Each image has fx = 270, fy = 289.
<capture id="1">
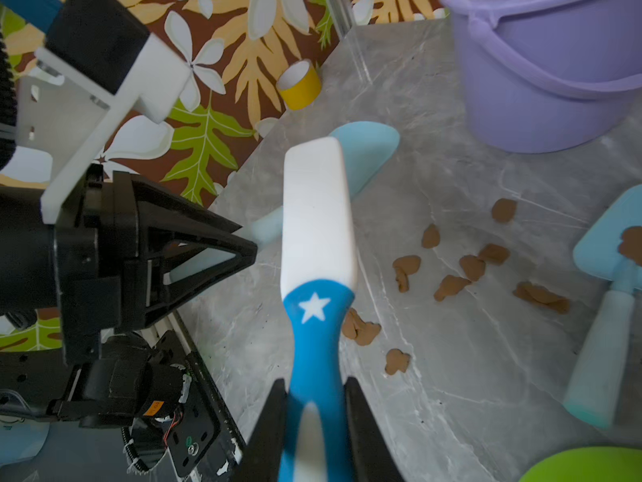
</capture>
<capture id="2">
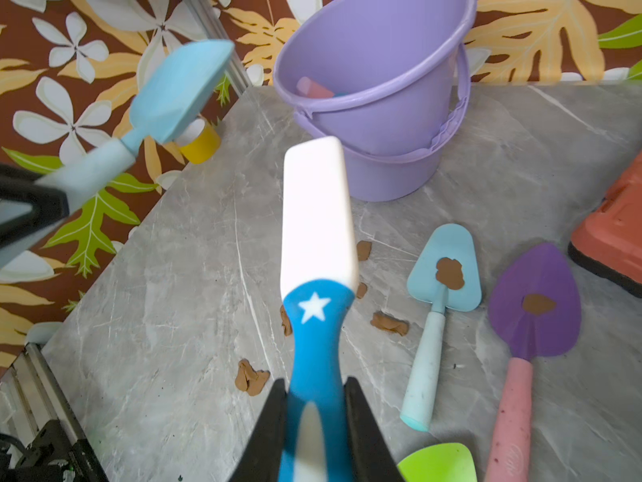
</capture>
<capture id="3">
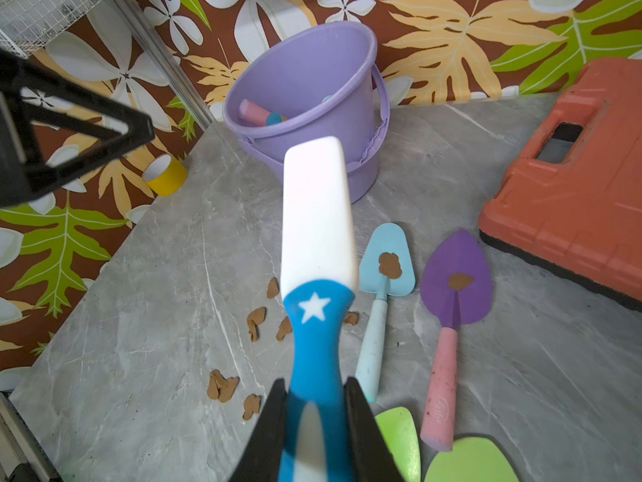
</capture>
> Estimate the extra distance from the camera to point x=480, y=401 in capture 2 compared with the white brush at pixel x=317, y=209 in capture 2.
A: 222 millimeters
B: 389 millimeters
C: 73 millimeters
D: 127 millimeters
D
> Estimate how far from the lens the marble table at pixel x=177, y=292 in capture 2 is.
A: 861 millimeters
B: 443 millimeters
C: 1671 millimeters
B
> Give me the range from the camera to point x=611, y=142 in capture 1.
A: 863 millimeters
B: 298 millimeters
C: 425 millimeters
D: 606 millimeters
B
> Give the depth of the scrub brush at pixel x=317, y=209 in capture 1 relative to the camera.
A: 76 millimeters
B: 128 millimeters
B
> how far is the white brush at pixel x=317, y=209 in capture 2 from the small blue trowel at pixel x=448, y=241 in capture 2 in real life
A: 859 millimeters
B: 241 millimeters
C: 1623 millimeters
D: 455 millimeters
B
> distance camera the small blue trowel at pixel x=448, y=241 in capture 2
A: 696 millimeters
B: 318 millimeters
B
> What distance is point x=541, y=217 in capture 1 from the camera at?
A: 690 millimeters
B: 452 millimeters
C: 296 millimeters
C
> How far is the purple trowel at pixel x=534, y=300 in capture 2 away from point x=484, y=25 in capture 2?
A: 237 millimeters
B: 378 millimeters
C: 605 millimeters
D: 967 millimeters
B
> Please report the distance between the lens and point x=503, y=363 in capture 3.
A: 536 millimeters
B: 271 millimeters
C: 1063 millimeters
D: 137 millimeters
B
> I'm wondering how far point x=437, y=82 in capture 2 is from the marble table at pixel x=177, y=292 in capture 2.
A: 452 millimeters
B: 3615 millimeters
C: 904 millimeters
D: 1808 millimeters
A
